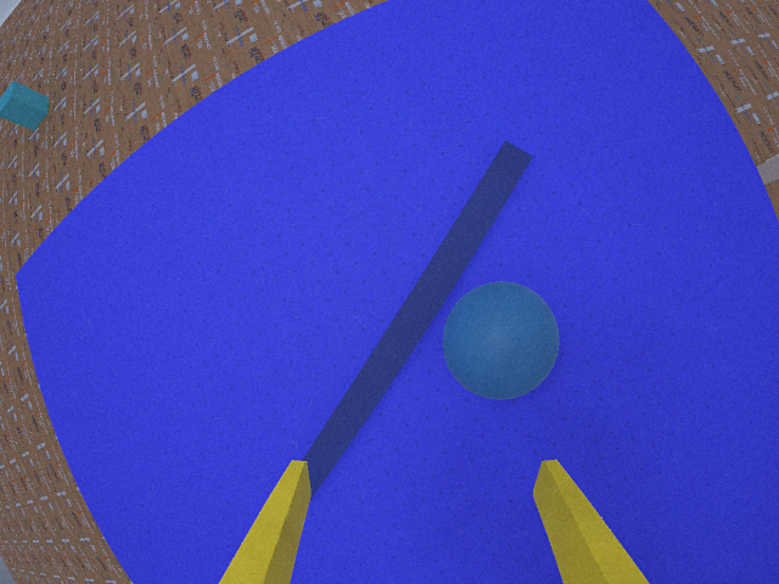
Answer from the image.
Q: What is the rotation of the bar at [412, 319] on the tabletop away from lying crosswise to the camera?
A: 57°
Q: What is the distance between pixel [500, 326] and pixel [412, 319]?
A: 73 mm
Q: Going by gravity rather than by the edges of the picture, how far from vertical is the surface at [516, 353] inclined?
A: 82°
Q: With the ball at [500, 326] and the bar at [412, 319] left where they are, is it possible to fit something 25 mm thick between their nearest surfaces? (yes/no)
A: No
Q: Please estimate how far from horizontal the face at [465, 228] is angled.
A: 0°
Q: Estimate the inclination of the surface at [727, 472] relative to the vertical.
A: 90°
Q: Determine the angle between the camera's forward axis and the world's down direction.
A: 8°
